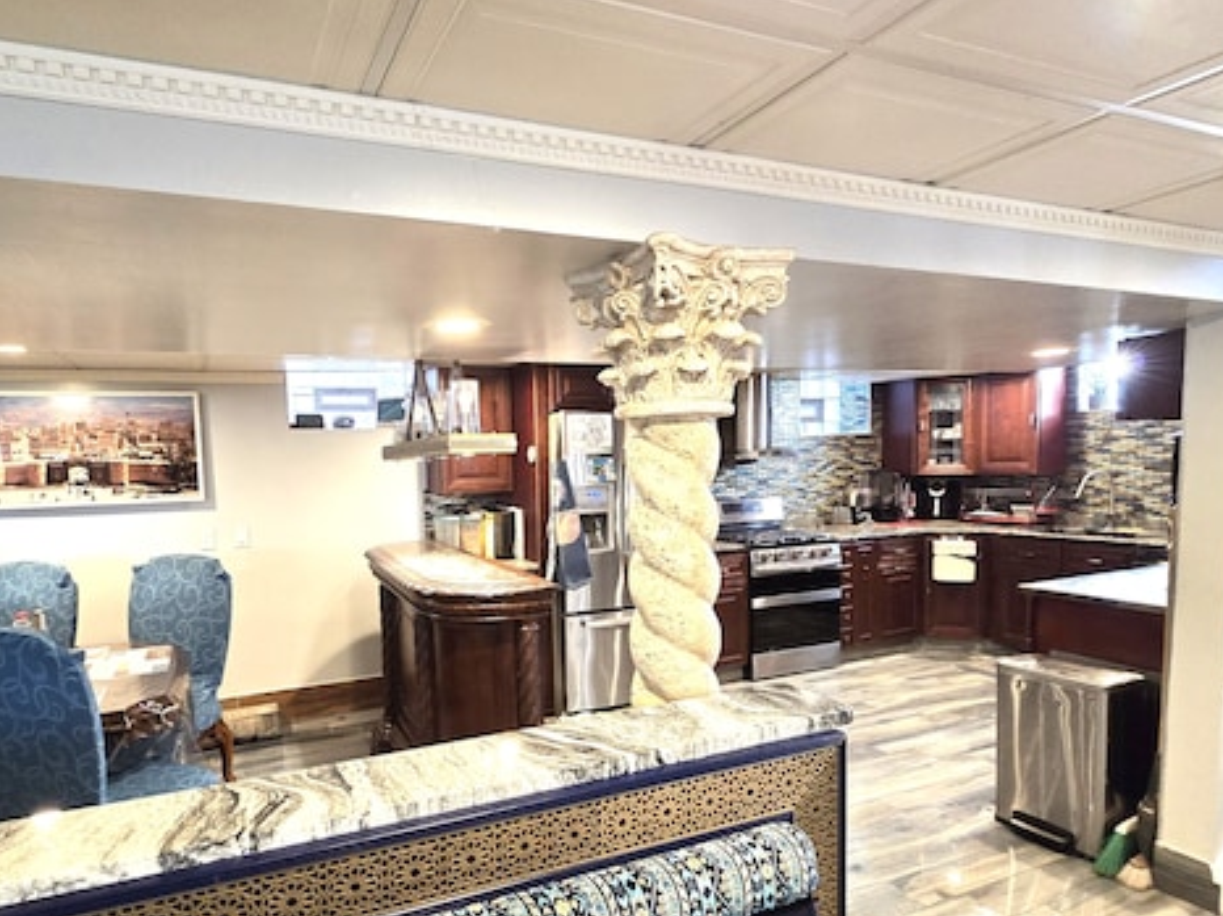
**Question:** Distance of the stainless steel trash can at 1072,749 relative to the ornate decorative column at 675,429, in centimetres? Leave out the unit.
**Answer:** 226.2

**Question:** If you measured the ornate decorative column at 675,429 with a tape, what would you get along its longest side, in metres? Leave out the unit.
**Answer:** 1.132

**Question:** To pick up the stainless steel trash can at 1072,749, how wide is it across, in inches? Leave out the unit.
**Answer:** 22.5

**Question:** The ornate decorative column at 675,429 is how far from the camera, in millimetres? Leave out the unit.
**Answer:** 2319

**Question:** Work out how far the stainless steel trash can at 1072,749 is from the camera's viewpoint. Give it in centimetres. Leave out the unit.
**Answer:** 344.3

